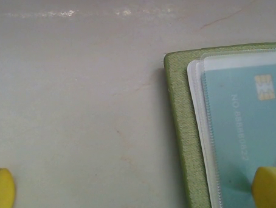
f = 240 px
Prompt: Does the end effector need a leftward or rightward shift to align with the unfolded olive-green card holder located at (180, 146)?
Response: right

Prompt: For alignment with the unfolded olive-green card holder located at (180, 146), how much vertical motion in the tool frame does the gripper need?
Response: 0.3 in up

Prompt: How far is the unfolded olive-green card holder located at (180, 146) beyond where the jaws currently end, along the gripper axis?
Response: roughly 0.5 in

